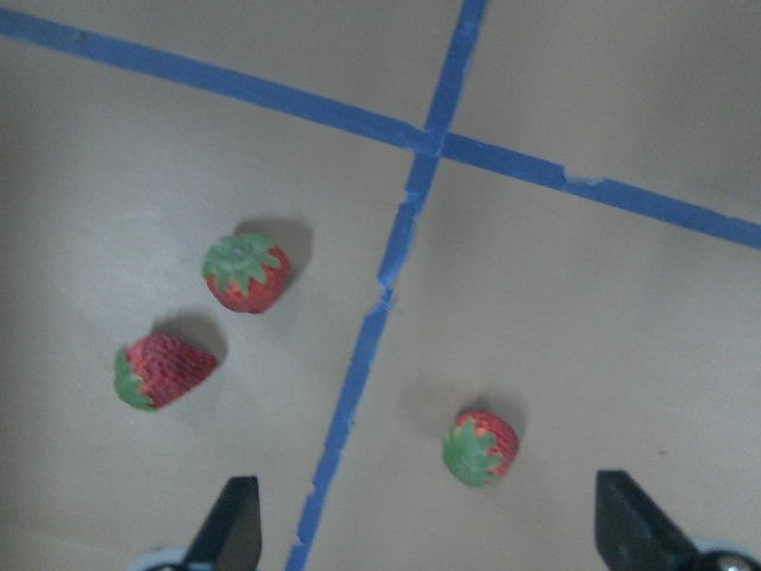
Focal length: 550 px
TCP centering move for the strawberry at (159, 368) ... Left: 10.1 cm, then up: 2.0 cm
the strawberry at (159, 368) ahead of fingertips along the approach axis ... 5.9 cm
